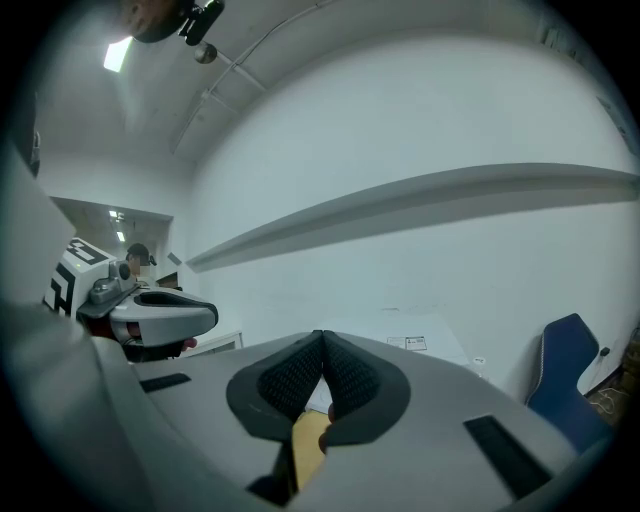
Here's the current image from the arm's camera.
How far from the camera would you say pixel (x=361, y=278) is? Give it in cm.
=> 69.9 centimeters
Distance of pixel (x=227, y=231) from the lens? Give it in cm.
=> 103.0 centimeters
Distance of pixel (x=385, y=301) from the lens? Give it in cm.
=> 63.8 centimeters
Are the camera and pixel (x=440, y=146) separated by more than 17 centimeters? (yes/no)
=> Yes
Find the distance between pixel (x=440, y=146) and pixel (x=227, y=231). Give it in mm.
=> 1340 millimeters
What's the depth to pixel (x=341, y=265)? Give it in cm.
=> 75.4 centimeters
